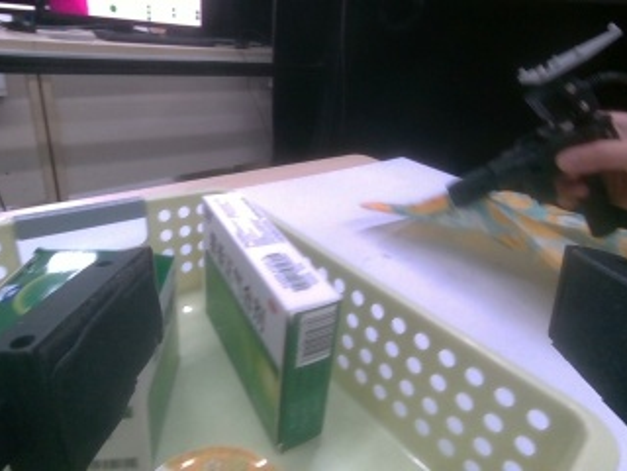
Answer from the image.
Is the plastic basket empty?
No, there are boxes in it.
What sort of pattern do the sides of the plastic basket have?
Rows of round holes
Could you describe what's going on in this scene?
A pale green plastic basket holding green and white boxes sits in the foreground, framed by two dark gripper jaws. Beyond it, a hand holds a black gripper-like tool over a colourful cloth on a white surface. Part of a lit screen shows at the top left.
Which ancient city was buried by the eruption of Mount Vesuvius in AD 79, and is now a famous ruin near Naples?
Pompeii
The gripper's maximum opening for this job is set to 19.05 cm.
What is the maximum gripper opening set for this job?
19.05 cm
closest to cam between the basket wall located at (x=447, y=383) and the spot at (x=377, y=261)?
The basket wall located at (x=447, y=383).
Nearer to camera: the spot at (x=263, y=316), or the spot at (x=275, y=67)?
The spot at (x=263, y=316).
I'm trying to tell which is farther from the camera, the spot at (x=608, y=389) or the spot at (x=230, y=450).
The spot at (x=230, y=450).
